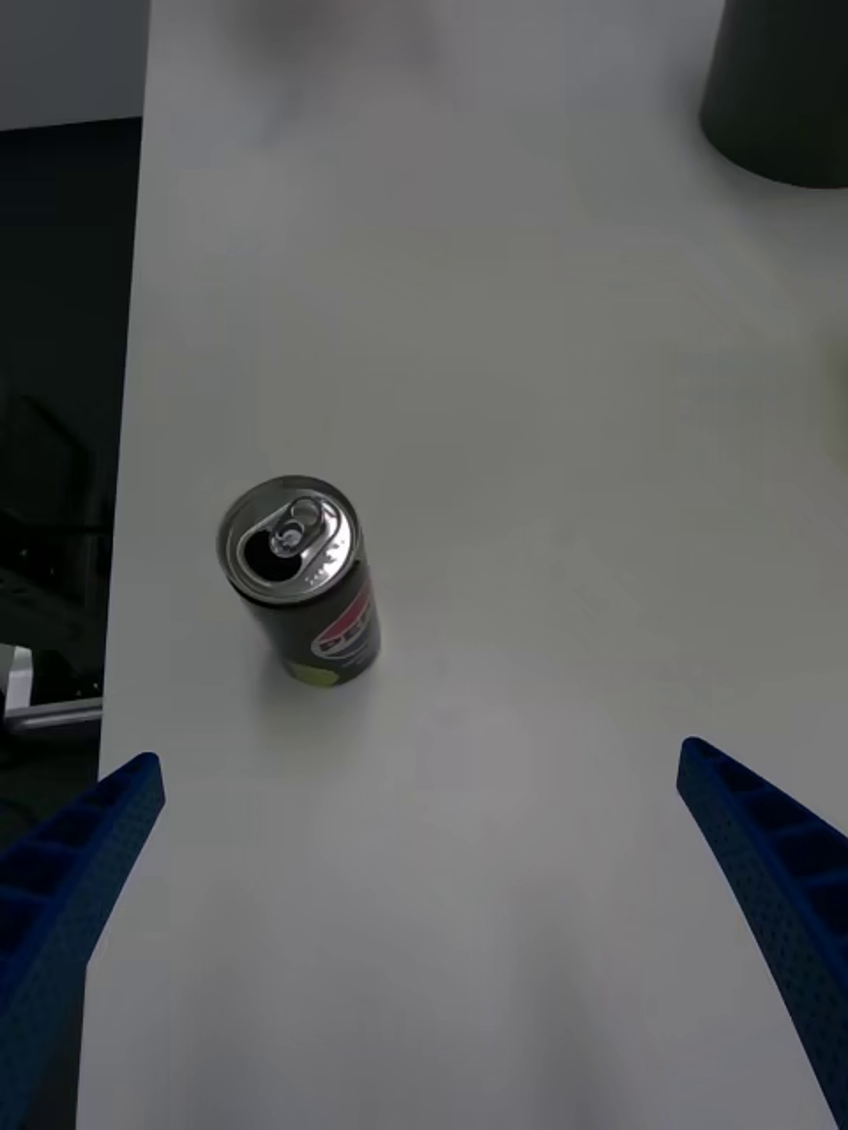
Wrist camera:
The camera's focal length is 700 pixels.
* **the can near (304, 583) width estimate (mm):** 44
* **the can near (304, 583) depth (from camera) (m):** 0.240
